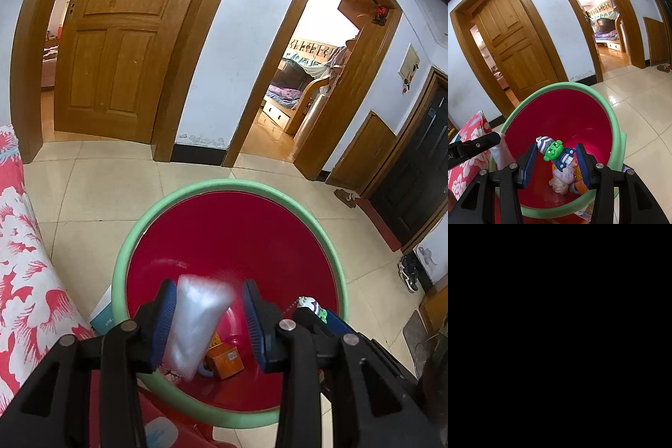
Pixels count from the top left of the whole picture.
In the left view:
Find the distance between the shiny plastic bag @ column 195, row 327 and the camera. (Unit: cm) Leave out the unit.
11.9
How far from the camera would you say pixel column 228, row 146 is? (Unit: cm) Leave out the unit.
133.8
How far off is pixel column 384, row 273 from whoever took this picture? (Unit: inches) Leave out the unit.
51.5
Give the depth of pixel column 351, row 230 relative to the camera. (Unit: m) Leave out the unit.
1.526
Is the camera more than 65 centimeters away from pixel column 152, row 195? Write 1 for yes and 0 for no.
1
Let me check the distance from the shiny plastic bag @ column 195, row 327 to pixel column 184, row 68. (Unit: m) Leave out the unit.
1.122
